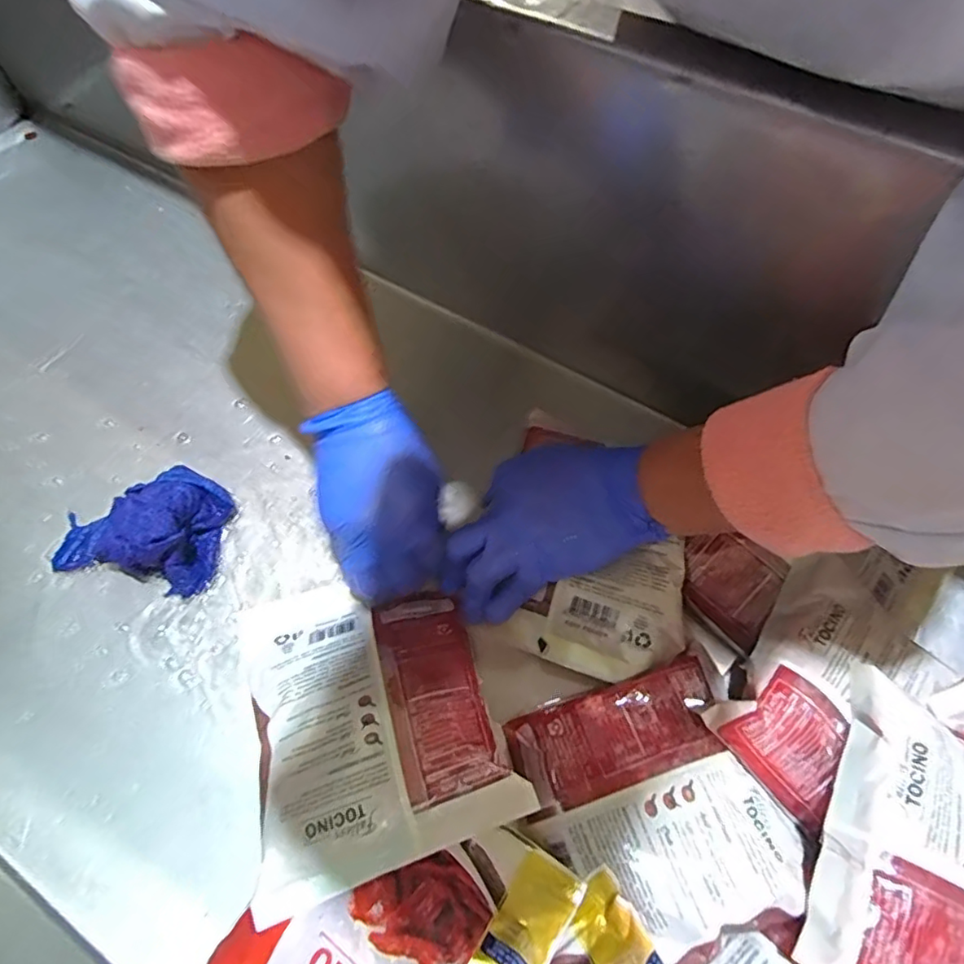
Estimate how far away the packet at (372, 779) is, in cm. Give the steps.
Endpoints: (249, 907), (533, 787)
Real span ≈ 18.1 cm
Span in the image = √((533 - 249)² + (907 - 787)²) = 308 px
Focal length ≈ 570 px
Distance = focal length × real span / span in the image = 570 × 18.1 / 308 = 33.5 cm
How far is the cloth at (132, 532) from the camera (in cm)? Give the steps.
Endpoints: (69, 514), (235, 513)
Real span ≈ 11.4 cm
Span in the image = √((235 - 69)² + (514 - 513)²) = 166 px
Distance = focal length × real span / span in the image = 570 × 11.4 / 166 = 39.1 cm
